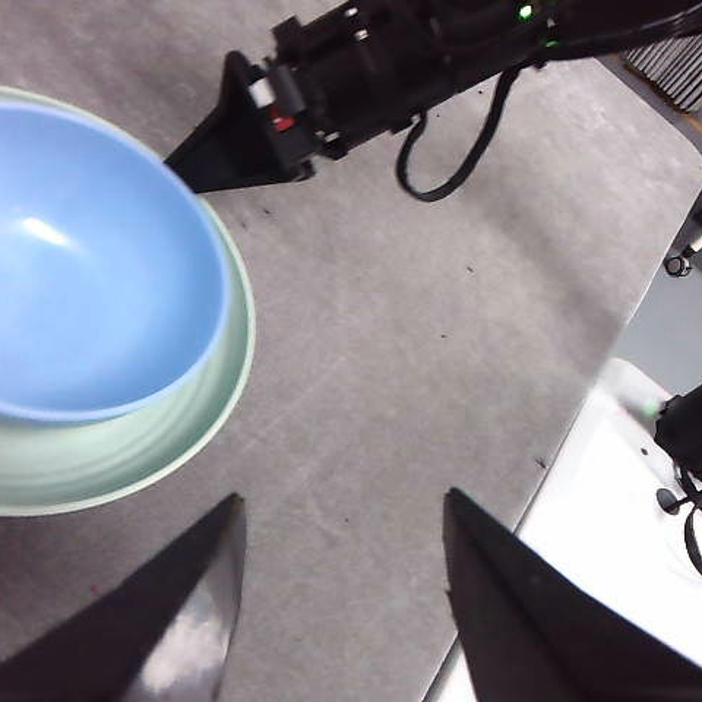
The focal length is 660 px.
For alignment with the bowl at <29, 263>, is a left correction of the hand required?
Yes
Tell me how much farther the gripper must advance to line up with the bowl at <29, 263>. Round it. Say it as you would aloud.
Eighteen centimetres
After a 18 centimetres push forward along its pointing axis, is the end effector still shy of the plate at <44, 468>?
No
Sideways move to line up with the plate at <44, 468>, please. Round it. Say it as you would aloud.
Left by twelve centimetres
